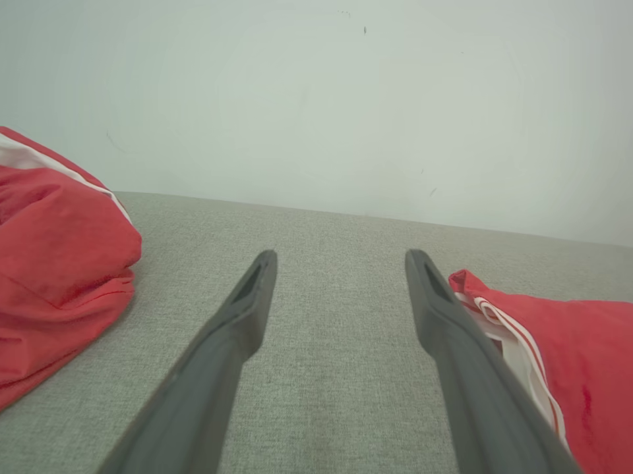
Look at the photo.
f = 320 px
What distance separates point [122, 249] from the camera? 23.4 centimeters
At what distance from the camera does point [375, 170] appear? 58.7 centimeters
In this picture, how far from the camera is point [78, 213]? 21.4 centimeters
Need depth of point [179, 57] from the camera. 50.7 centimeters
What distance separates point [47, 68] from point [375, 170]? 55.6 centimeters
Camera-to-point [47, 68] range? 51.3 centimeters
